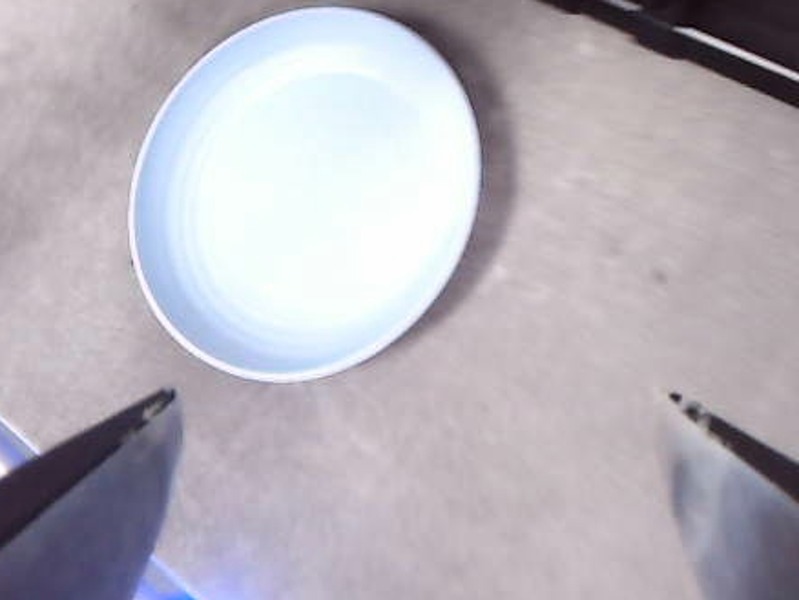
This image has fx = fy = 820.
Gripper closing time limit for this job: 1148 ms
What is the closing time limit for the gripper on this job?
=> 1148 ms
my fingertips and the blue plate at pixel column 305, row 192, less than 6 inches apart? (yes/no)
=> No
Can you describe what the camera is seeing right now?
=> A round, pale blue dish that looks empty sits on a greyish surface, lit so brightly that its middle is nearly white. Two gripper fingers reach in from the lower left and lower right corners. Something dark crosses the top right corner, and there is a bluish glow at the lower left.
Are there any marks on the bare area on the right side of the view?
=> Yes, there is a small dark spot there, along with some faint lighter flecks.
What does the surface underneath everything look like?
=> It is a flat, greyish-beige surface with a slightly mottled look.
